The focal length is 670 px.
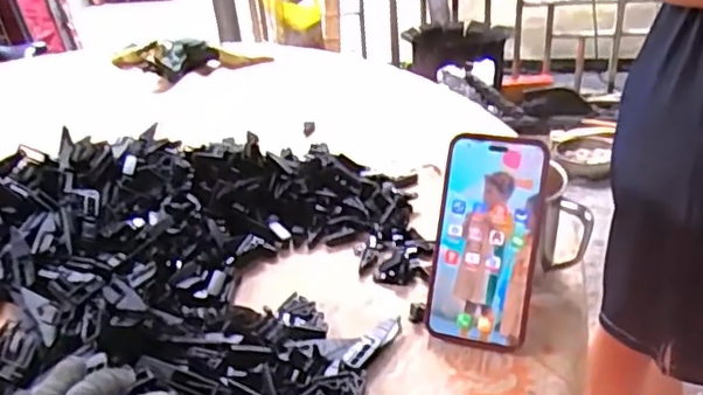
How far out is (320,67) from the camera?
106.3 centimetres

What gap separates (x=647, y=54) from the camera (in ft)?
2.741

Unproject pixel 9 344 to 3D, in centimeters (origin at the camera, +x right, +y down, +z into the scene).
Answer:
(-26.2, 11.3, 51.7)

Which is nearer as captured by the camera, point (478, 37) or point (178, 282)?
point (178, 282)

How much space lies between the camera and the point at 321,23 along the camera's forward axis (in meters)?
2.444

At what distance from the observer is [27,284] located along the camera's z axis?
59.1 centimetres

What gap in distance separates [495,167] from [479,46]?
1842mm

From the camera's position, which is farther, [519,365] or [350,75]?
[350,75]

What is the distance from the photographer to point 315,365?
1.603ft

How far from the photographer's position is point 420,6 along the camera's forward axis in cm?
248.6

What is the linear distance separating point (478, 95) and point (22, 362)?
187.8 cm

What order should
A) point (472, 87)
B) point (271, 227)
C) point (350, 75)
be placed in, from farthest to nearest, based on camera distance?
point (472, 87)
point (350, 75)
point (271, 227)

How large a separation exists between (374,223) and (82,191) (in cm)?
30.0

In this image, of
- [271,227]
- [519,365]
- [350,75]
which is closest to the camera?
[519,365]

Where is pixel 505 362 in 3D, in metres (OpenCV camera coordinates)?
(0.114, 0.123, 0.500)

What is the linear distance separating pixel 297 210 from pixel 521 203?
0.796 ft

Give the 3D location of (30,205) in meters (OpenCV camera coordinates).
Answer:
(-0.318, 0.008, 0.667)

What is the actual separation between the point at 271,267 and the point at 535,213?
24.5 cm

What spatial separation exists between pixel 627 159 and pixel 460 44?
59.93 inches

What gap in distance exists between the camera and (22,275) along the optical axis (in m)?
0.598

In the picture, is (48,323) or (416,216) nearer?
(48,323)

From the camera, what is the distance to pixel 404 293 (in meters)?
0.582

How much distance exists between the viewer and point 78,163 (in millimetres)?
716
